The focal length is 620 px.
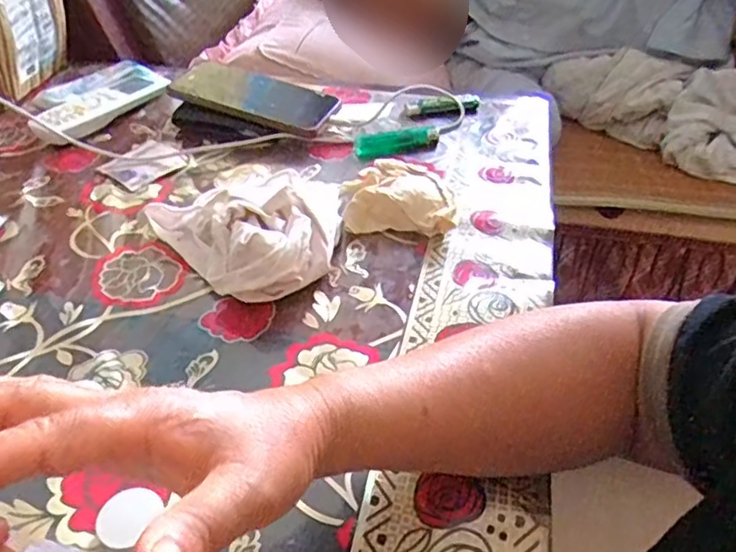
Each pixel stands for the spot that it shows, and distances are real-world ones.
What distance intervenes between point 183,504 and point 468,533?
0.174 metres

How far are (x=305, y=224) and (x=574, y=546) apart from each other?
1.436 ft

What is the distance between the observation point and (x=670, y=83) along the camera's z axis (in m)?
0.931

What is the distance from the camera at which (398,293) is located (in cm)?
46.3

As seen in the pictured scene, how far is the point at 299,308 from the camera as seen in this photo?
1.475 feet

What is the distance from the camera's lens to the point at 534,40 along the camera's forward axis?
3.263ft

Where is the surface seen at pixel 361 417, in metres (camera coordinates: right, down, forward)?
(-0.003, 0.063, 0.274)

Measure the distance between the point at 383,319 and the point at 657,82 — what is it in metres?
0.737

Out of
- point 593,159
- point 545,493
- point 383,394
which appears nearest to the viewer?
point 383,394

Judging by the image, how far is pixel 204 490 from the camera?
0.674 feet

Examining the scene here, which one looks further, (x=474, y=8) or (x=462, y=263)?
(x=474, y=8)

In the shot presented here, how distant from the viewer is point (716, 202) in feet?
2.747

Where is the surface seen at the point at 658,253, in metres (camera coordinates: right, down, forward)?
(0.408, -0.031, 0.866)

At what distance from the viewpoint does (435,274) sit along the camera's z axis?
478 millimetres

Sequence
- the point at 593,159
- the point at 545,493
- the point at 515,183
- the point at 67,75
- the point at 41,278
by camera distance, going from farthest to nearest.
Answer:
1. the point at 593,159
2. the point at 67,75
3. the point at 515,183
4. the point at 41,278
5. the point at 545,493

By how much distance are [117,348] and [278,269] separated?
12.3cm

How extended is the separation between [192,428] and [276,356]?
0.195 metres

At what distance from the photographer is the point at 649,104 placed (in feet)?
3.150

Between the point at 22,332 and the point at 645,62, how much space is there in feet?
3.005

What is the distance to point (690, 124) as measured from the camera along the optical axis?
0.895m

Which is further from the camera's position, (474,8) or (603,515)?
(474,8)

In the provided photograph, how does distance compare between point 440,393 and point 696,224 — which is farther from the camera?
point 696,224

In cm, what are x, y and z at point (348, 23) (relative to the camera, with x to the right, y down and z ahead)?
(-3.4, -43.7, 106.7)
